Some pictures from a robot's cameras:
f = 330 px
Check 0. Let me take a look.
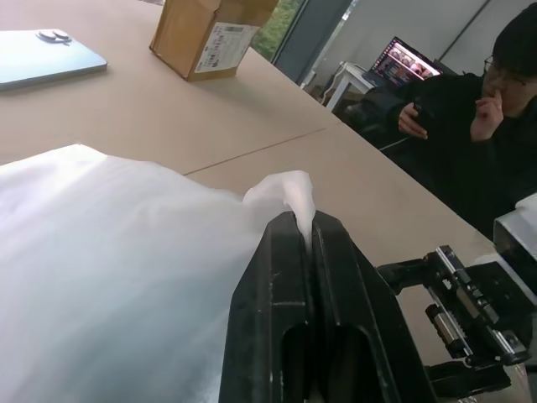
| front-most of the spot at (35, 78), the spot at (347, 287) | spot at (347, 287) |
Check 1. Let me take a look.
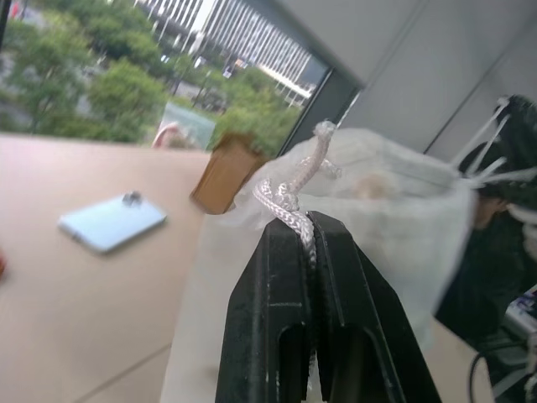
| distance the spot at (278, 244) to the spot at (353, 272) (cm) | 1.7 |
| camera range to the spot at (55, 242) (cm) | 39.4 |
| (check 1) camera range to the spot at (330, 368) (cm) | 6.2 |
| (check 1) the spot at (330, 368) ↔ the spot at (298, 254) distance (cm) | 2.3 |
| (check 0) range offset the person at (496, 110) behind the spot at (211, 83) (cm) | 35.5 |
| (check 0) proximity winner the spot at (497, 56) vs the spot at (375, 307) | spot at (375, 307) |
